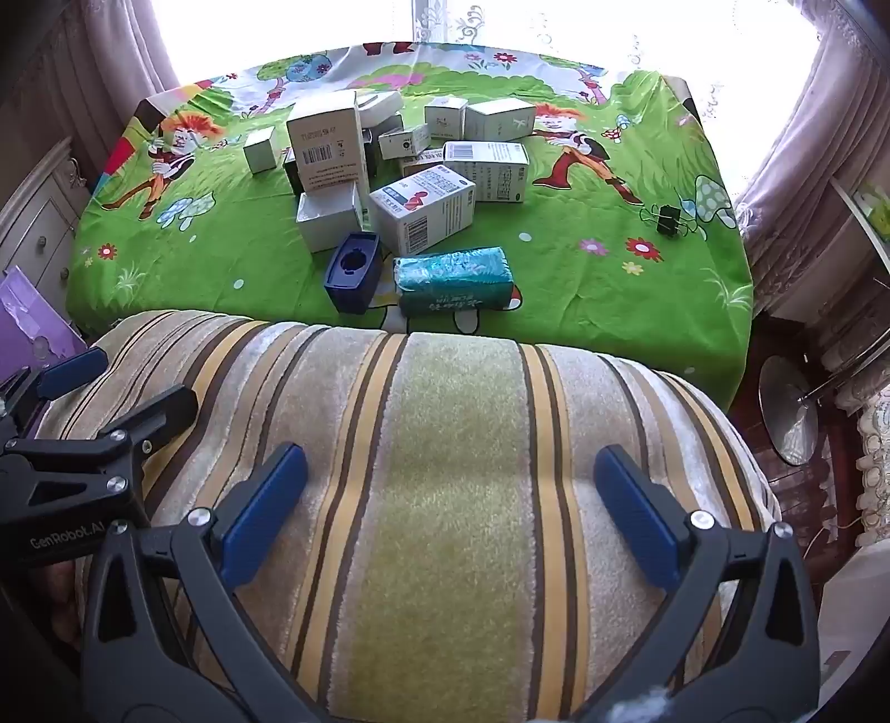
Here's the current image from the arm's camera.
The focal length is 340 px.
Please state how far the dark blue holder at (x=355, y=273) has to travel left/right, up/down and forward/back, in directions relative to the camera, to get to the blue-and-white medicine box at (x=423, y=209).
right: 1.6 inches, then up: 1.7 inches, then forward: 0.3 inches
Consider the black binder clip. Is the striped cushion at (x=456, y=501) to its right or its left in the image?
left
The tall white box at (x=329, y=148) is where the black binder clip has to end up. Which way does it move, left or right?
left
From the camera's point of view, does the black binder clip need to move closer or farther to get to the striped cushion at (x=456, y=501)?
closer
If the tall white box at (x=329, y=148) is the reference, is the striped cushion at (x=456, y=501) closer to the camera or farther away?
closer
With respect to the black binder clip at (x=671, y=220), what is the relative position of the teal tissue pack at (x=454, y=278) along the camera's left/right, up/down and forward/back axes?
left: 7.9 inches, then down: 3.0 inches, then back: 2.3 inches
